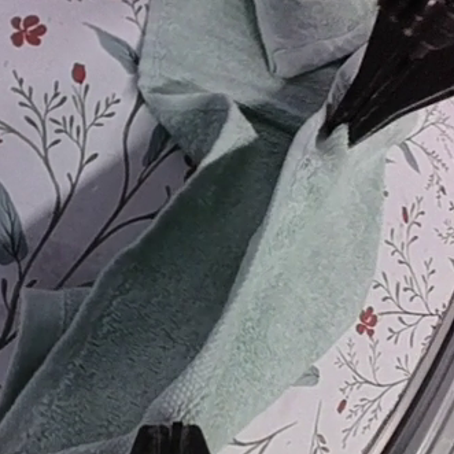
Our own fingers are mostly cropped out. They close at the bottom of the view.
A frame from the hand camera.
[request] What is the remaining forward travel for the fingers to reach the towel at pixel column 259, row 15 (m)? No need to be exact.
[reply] ~0.19 meters
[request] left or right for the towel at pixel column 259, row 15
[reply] right
